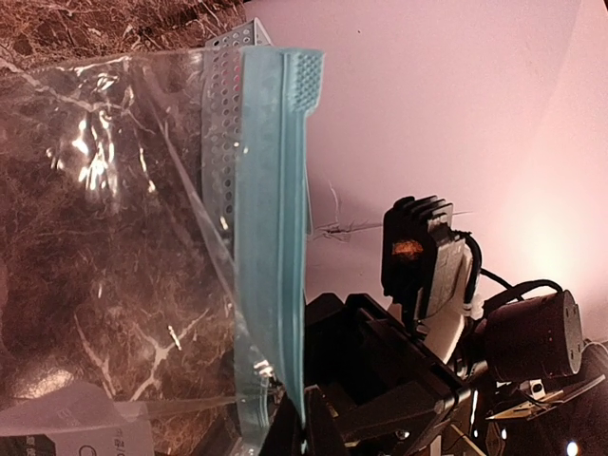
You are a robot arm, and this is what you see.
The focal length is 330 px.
Comparing how far pixel 338,238 and pixel 75,332 are from the camera, the farther is pixel 338,238.
As the crow flies, pixel 338,238 to pixel 92,243 is 21.8 inches.
Looking at pixel 355,186 and pixel 431,387, what sits nearer the lens is pixel 431,387.
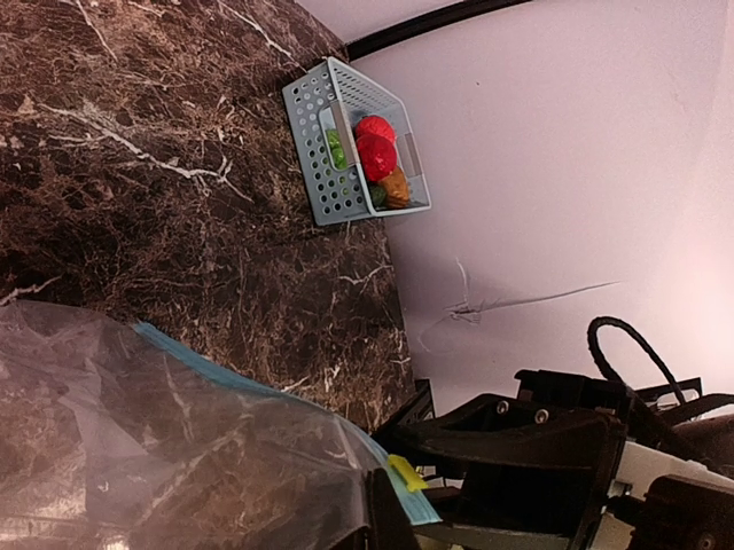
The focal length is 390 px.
Comparing how far pixel 692,209 and pixel 204,16 are from the camera, the farther is pixel 692,209.
As the crow flies, pixel 390,364 to pixel 443,323 is 7.1 inches.
Looking at pixel 68,315 and pixel 443,323, what sits nearer the lens is pixel 68,315.
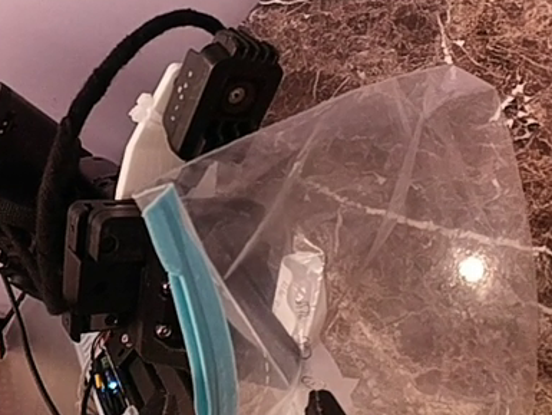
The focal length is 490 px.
Comparing how far pixel 82,371 and pixel 354,339 are from the camera, the farther is pixel 82,371.
As the crow flies, pixel 548,3 to pixel 346,22 is 8.7 inches.
Looking at pixel 82,282 and pixel 548,3, what sits nearer the lens is pixel 82,282.
